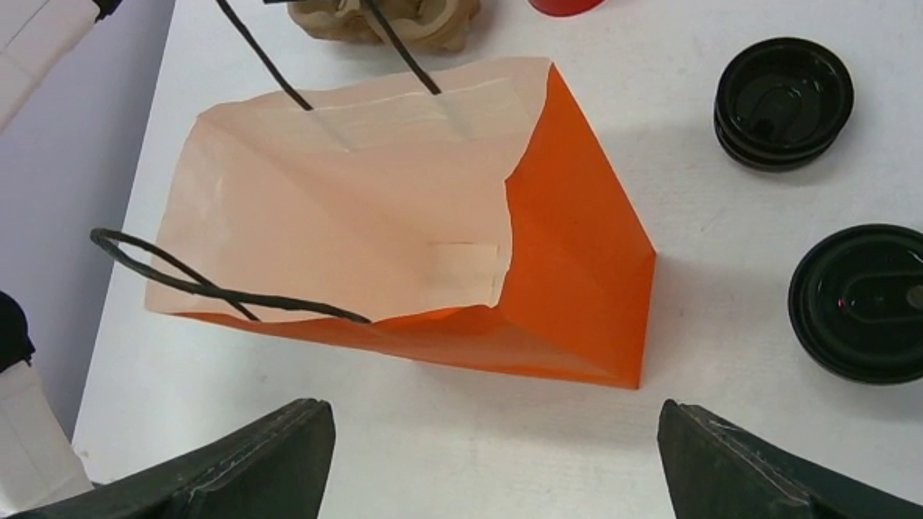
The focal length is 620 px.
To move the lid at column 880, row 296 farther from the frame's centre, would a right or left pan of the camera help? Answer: left
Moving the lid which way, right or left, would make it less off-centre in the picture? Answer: left
